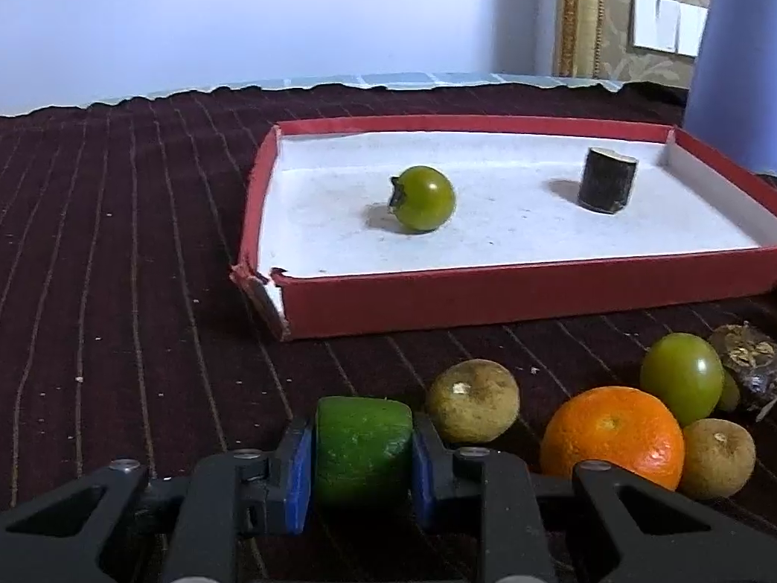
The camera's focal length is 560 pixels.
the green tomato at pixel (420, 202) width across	34 mm
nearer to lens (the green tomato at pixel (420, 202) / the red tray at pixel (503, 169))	the green tomato
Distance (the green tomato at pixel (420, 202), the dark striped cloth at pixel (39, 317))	196 mm
